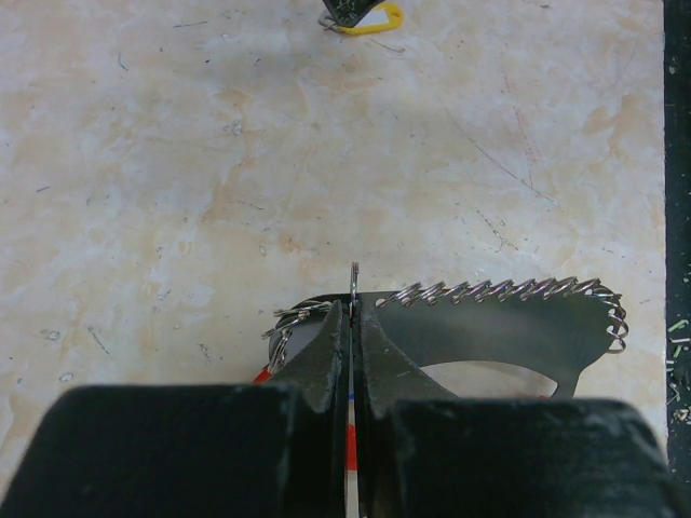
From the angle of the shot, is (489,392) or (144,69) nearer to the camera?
(489,392)

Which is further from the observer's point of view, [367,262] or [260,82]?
[260,82]

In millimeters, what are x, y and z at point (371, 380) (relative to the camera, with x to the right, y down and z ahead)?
(4, 23, 82)

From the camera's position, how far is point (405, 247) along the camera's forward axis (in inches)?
9.29

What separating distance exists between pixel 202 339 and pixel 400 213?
0.128 m

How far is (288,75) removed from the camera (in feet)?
0.927

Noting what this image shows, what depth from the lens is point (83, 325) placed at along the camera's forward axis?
0.714 feet

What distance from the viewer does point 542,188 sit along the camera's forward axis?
0.825 feet

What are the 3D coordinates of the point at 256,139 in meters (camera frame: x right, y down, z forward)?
(-0.059, -0.075, 0.262)

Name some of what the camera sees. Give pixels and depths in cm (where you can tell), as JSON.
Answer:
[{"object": "thin metal ring", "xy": [353, 283]}, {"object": "silvery ridged strip", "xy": [507, 291], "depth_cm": 16.6}]

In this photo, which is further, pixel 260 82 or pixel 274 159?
pixel 260 82

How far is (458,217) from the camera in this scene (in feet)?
0.799

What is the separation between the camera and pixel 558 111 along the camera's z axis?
0.897 feet

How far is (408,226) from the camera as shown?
241mm

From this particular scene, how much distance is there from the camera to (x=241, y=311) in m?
0.222

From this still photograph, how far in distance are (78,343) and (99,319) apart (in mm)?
15

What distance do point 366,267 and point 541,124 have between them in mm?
151
